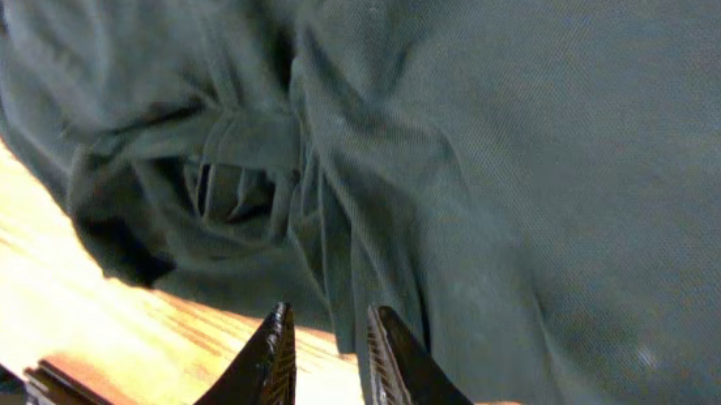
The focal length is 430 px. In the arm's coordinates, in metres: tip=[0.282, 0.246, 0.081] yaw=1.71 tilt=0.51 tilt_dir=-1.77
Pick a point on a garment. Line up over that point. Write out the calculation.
Garment: at (425, 124)
Spot straight below the gripper: (439, 211)
Offset right in the picture: about -0.007 m
Offset up in the picture: about 0.033 m
Picture right, in the arm's axes = (cos(yaw), sin(yaw)) = (cos(1.71), sin(1.71)) = (-0.139, 0.990)
Picture up, in the arm's axes = (-sin(yaw), cos(yaw)) = (-0.990, -0.139)
Move = offset right * picture right + offset up * picture up = -0.007 * (-0.139, 0.990) + 0.033 * (-0.990, -0.139) = (-0.032, -0.012) m
Target = tip + move = (0.282, 0.246) + (-0.032, -0.012) = (0.250, 0.234) m
Length of the move = sqrt((-0.032)^2 + (-0.012)^2) = 0.034 m
Lined up before moving (within 0.02 m)? 0.034 >= 0.02, so no
